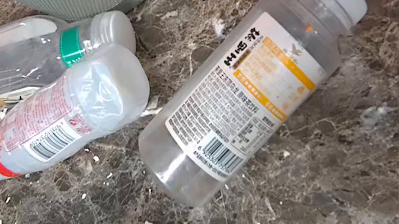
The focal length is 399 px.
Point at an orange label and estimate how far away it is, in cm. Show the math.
Position in the image: (243, 97)
Endpoints: (187, 153), (295, 37)
Apparent size = sqrt((295 - 187)^2 + (153 - 37)^2) = 158 px
True size ≈ 8.4 cm
Distance from the camera = focal length * true size / apparent size = 399 * 8.4 / 158 = 21.2 cm
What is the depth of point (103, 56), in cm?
26.9
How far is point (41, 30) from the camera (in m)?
0.33
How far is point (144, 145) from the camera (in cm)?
23.8
